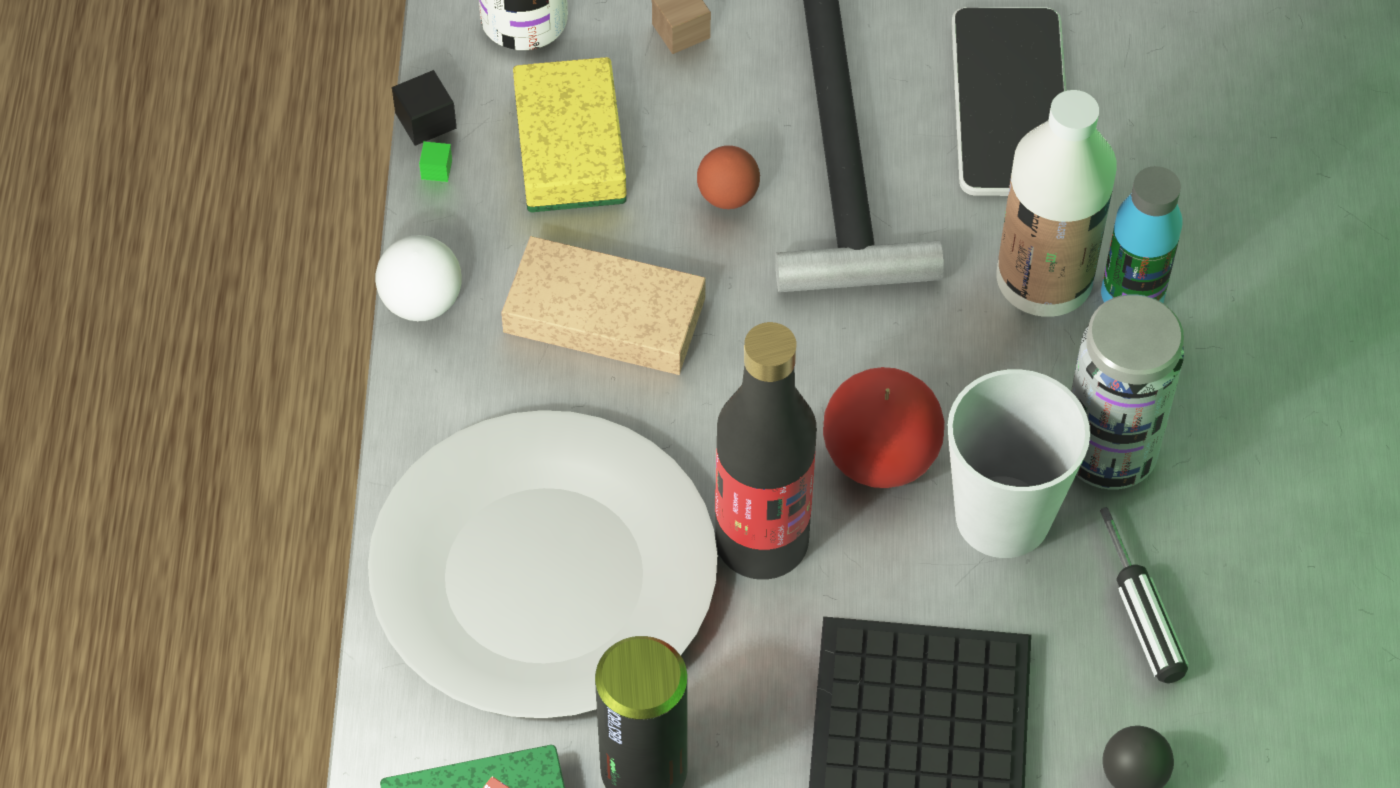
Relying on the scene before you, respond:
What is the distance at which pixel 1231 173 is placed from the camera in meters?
2.09

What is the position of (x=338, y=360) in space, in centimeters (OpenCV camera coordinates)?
(-34.9, -3.2, 292.6)

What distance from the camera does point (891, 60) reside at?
2.14 m

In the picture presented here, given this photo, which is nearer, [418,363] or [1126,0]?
[418,363]

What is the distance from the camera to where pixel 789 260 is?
79.41 inches

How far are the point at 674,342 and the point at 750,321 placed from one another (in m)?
0.07

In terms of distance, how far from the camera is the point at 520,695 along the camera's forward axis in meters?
1.86

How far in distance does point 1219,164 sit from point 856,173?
10.02 inches

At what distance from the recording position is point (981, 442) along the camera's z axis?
75.66 inches

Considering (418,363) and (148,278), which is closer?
(418,363)

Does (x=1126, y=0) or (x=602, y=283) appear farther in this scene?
(x=1126, y=0)

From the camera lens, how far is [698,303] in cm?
200.7

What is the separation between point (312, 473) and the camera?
112.62 inches

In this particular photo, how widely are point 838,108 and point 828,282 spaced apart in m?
0.14

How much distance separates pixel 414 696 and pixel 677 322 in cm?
30.7

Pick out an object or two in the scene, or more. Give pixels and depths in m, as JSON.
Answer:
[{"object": "ball", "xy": [728, 177], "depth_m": 2.037}, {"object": "cube", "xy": [424, 107], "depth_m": 2.075}]

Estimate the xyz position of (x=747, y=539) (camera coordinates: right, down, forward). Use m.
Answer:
(0.029, 0.090, 1.880)

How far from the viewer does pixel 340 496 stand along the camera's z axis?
2.85 m
